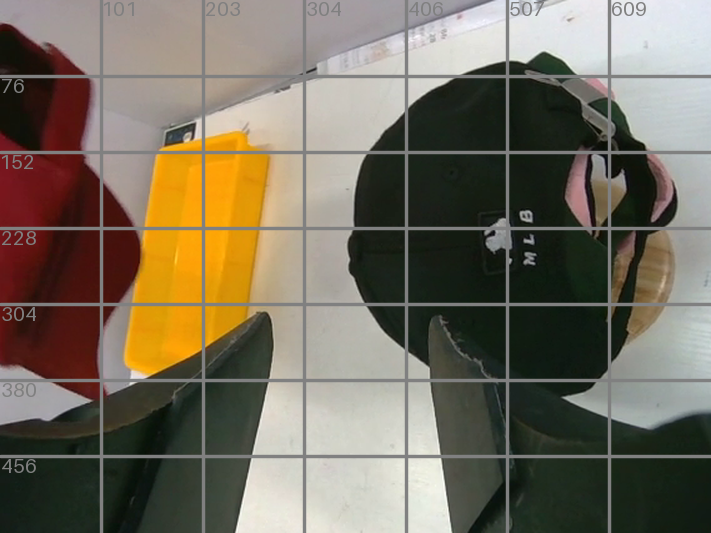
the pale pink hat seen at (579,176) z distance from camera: 22.5 cm
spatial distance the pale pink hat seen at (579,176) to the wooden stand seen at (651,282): 20.3 cm
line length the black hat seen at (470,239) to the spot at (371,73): 47.1 cm
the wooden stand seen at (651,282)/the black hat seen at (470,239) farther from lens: The wooden stand
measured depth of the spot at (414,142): 25.1 cm
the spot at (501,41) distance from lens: 51.7 cm
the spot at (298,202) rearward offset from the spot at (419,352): 40.6 cm
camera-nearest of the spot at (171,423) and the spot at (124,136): The spot at (171,423)
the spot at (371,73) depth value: 63.6 cm
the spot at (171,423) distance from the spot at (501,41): 54.6 cm
